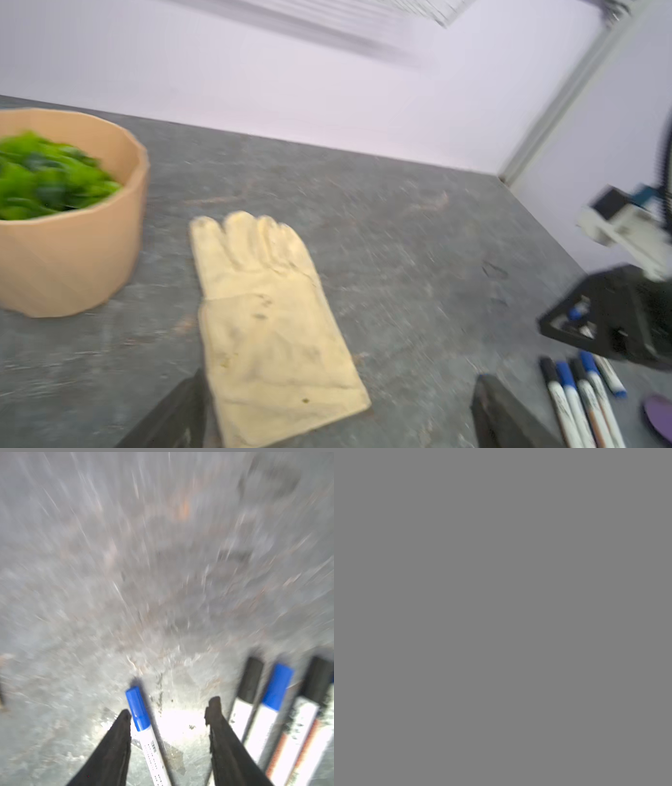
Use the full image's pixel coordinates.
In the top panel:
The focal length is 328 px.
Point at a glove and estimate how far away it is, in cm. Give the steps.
Location: (272, 327)
Opposite edges: (222, 221), (300, 434)
Apparent size = √((300 − 222)² + (434 − 221)²) = 227 px
True size ≈ 23.7 cm
Depth = focal length × true size ÷ apparent size = 328 × 23.7 ÷ 227 = 34.2 cm
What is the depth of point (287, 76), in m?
0.572
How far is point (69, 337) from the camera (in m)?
0.273
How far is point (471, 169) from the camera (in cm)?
82.7
